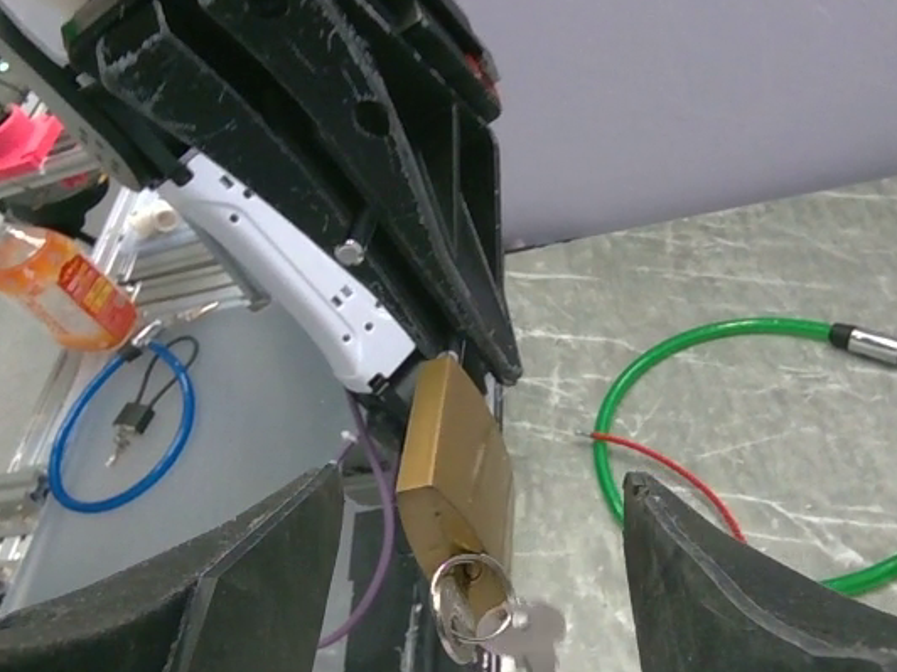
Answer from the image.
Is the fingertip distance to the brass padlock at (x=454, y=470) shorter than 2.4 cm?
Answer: yes
